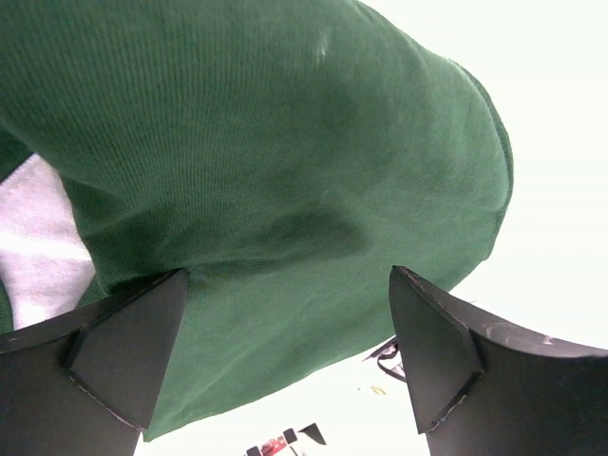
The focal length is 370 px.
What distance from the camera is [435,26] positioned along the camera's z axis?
110 mm

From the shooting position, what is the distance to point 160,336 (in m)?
0.13

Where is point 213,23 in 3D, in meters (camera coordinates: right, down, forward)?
(-0.016, -0.040, 0.070)

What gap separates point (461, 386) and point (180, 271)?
0.09m

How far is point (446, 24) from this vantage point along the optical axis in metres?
0.11

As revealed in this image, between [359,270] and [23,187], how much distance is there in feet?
0.44

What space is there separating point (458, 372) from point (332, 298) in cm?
11.1

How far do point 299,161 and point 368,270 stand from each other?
0.290ft

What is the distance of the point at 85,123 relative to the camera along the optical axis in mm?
73

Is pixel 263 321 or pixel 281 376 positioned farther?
pixel 281 376

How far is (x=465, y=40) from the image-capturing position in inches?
4.75

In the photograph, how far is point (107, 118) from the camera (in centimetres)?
7.5

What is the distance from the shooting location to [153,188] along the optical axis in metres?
0.10

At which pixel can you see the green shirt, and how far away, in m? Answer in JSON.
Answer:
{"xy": [286, 171], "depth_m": 0.112}

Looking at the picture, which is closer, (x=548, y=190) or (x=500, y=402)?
(x=500, y=402)

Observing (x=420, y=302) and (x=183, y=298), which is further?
(x=183, y=298)

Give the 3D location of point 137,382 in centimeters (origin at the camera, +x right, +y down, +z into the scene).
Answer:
(-4.7, 4.5, 11.0)

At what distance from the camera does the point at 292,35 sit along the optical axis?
79 millimetres
